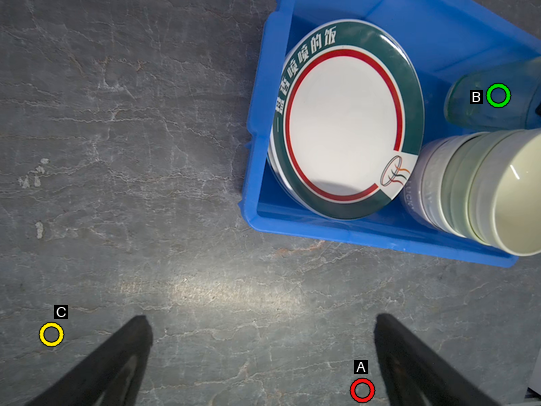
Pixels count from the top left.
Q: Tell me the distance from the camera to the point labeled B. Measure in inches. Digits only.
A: 10.8
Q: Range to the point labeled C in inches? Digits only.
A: 9.7
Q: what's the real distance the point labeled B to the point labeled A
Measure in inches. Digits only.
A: 17.4
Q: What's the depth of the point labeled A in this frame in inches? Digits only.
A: 15.7
